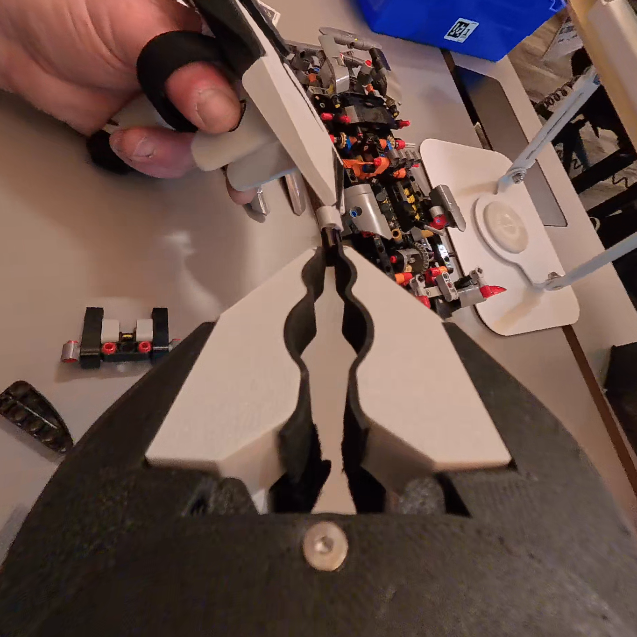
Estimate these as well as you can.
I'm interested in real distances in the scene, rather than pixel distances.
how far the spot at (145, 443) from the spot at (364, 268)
7.3 cm.

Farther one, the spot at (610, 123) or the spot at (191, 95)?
The spot at (610, 123).

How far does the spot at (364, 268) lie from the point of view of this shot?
11.4 cm.

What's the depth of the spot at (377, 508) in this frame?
24.3 cm.

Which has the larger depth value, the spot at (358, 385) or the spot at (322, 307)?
The spot at (322, 307).

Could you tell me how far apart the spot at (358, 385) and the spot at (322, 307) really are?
19.8 cm.

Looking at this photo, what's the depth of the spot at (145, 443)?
6.9 cm.

